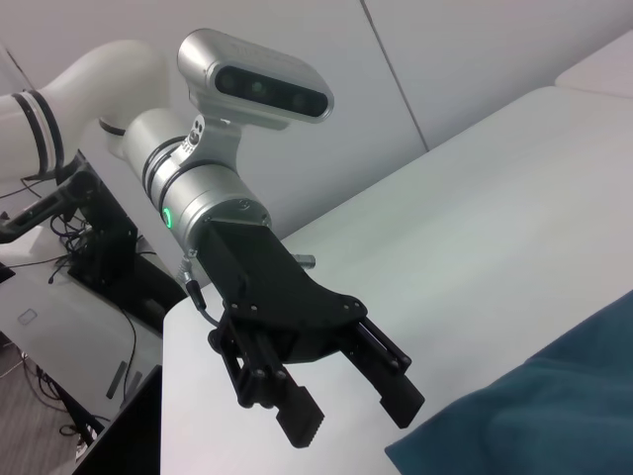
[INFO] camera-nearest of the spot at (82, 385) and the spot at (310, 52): spot at (310, 52)
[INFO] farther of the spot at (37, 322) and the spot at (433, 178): spot at (37, 322)
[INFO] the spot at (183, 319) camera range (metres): 0.7
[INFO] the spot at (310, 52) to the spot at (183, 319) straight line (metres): 0.4
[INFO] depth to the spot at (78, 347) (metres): 1.8
